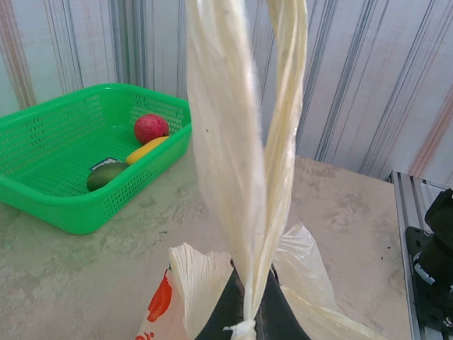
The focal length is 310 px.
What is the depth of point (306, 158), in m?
0.730
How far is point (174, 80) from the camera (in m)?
0.816
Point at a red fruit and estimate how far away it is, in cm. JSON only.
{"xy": [150, 127], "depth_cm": 62.4}
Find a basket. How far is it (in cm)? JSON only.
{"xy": [54, 140], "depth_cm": 57.6}
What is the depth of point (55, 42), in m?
0.614
